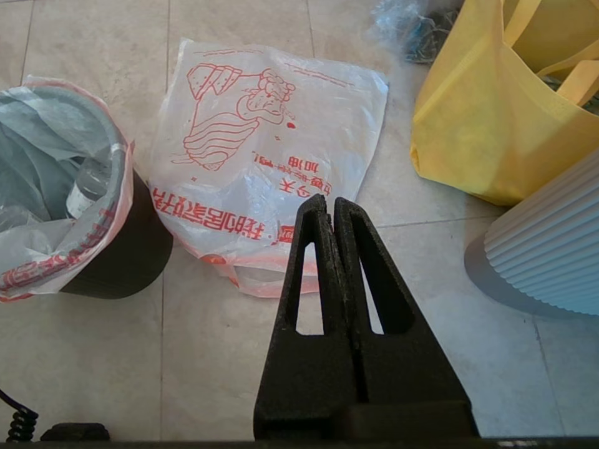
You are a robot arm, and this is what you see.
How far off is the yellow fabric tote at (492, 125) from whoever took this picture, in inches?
Approximately 18.6in.

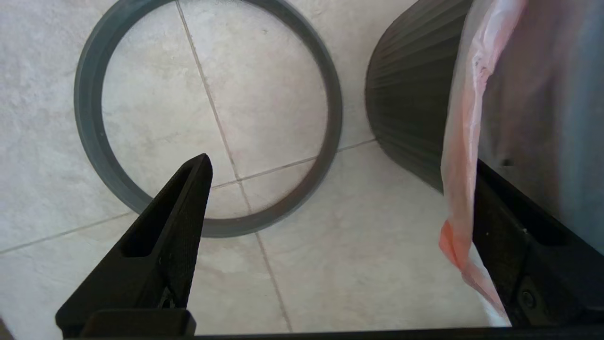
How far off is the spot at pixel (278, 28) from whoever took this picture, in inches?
Approximately 11.6in.

